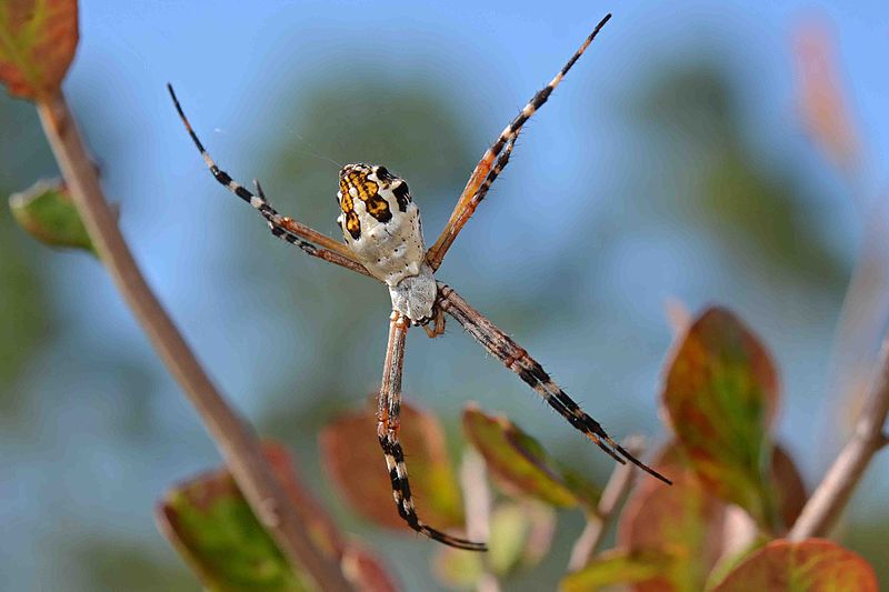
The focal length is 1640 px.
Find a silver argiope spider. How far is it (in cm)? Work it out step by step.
Pixel: (417, 286)
Opposite edges: (168, 86), (483, 548)
Size in the image = √((483 - 168)² + (548 - 86)²) = 559 px
True size ≈ 4.0 cm
Distance = focal length × true size / size in the image = 1640 × 4.0 / 559 = 11.7 cm
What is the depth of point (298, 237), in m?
0.12
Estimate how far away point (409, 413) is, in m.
0.10
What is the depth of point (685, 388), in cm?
8.9
